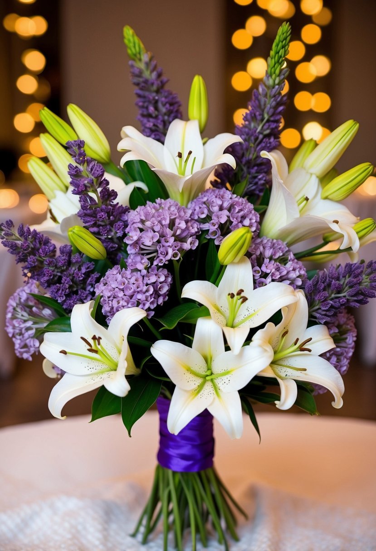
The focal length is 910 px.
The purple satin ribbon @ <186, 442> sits 114.3 centimeters from the camera.
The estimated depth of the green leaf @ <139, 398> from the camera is 103.2 centimeters.
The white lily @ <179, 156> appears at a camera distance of 108.8 centimeters.
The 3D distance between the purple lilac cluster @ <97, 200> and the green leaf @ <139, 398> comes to 23.0 centimeters.
